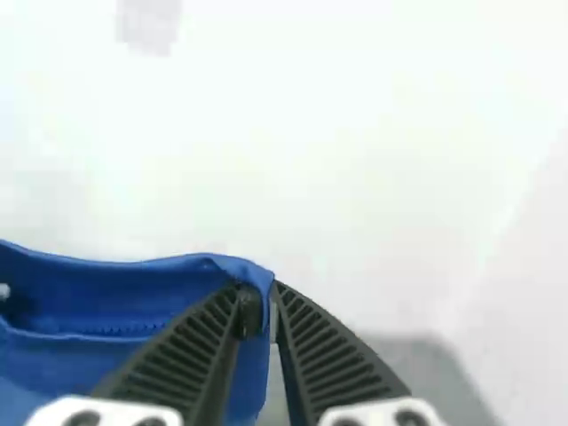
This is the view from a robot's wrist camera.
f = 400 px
Checking the point at (433, 121) against the point at (35, 49), the one with less depth is the point at (35, 49).
Checking the point at (375, 241) against the point at (299, 32), the one with less depth is the point at (299, 32).
The point at (122, 228) sits 48.4 centimetres from the camera.
In camera coordinates, the point at (248, 106) has a depth of 45.4 centimetres.
The camera sees the point at (219, 129) at a depth of 45.8 centimetres.
The actual distance between the point at (375, 241) and the point at (219, 129) is close to 27.1 centimetres.
The point at (35, 49) and the point at (299, 32) sit about 26.1 centimetres from each other.
